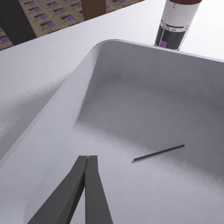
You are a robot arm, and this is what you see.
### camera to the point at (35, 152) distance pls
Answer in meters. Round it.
0.14

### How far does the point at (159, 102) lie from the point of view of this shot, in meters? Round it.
0.23

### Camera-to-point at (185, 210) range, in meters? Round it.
0.15

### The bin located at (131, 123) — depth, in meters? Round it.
0.21

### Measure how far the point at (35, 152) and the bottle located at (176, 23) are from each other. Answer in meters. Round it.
0.30

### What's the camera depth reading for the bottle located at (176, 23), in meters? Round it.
0.24

